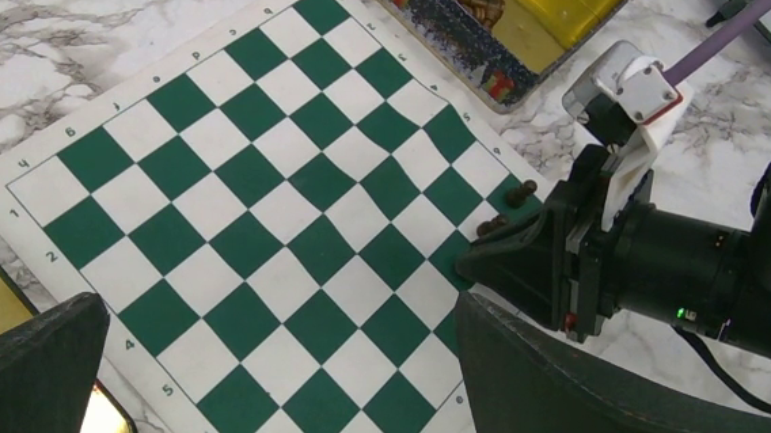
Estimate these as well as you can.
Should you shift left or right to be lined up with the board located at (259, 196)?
Looks like left.

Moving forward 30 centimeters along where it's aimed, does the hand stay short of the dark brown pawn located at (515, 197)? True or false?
false

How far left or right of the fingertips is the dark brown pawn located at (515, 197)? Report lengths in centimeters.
About 16.8 centimeters right, I think.

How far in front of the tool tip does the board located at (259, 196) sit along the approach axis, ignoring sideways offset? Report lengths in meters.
About 0.202 meters, forward only.

